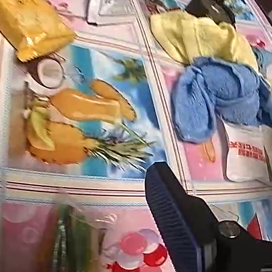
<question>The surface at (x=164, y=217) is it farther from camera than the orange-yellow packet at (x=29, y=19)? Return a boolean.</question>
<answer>False</answer>
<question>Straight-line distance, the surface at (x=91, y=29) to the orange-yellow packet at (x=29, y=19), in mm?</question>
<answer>84 millimetres.</answer>
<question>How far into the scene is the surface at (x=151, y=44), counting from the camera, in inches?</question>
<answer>13 inches.</answer>
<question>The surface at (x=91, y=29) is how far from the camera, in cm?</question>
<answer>29 centimetres.</answer>
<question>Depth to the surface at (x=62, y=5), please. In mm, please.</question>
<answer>287 millimetres.</answer>
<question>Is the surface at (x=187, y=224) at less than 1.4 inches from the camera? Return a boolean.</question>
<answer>False</answer>
